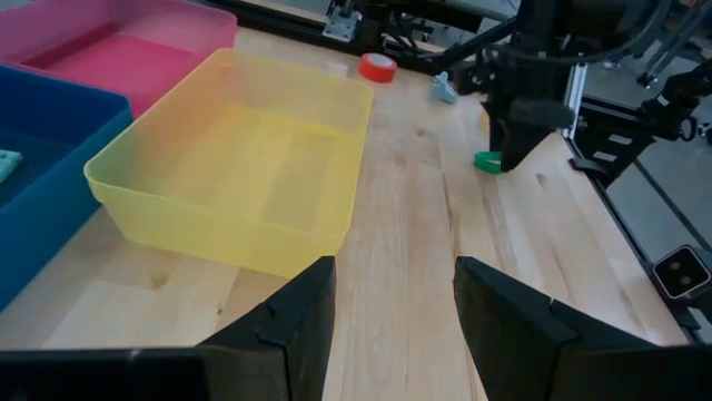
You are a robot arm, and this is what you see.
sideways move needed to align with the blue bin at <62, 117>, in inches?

10.8in to the left.

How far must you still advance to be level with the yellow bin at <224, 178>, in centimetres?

24.3cm.

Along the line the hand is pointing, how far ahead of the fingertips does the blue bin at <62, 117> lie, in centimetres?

22.8cm.

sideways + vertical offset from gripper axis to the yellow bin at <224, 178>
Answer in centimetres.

14.3cm to the left, 4.1cm down.

